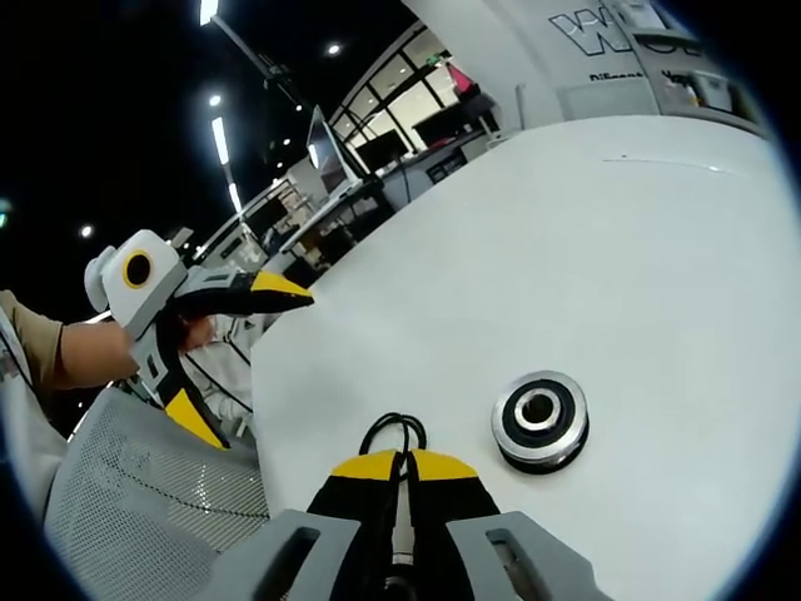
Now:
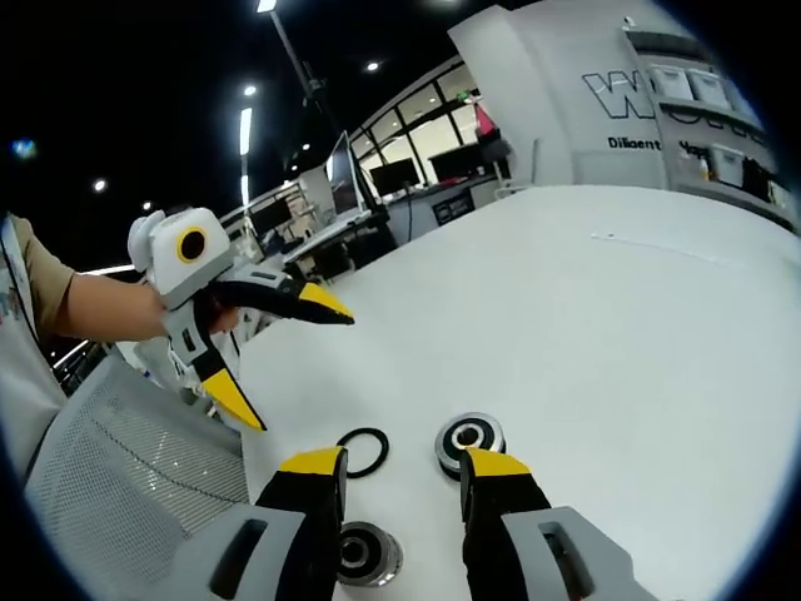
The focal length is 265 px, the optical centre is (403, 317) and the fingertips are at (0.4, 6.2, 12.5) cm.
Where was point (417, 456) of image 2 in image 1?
[466, 442]
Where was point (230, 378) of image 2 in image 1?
[189, 398]
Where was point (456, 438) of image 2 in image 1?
[520, 413]
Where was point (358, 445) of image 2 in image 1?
[387, 439]
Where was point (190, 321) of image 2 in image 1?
[153, 346]
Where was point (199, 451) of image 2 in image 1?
[214, 472]
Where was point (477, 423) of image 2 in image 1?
[548, 387]
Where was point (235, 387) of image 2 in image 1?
[194, 407]
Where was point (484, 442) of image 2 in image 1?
[563, 413]
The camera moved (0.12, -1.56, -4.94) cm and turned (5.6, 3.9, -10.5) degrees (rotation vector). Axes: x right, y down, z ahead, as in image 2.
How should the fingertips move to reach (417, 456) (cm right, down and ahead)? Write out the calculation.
In image 1: (466, 442)
Lens distortion: too large to triangulate
Estimated depth ≈ 16.3 cm
Right of the camera ≈ 0.9 cm
Down from the camera ≈ 9.5 cm
Offset = (right, down, depth) - fingertips = (0.9, 9.5, 16.3) - (0.4, 6.2, 12.5) = (0.5, 3.3, 3.8) cm
Between the fingers? no
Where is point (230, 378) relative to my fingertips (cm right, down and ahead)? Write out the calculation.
In image 1: (189, 398)
Lens distortion: too large to triangulate
Estimated depth ≈ 13.7 cm
Right of the camera ≈ -10.8 cm
Down from the camera ≈ 3.8 cm
Offset = (right, down, depth) - fingertips = (-10.8, 3.8, 13.7) - (0.4, 6.2, 12.5) = (-11.2, -2.4, 1.2) cm
Between the fingers? no
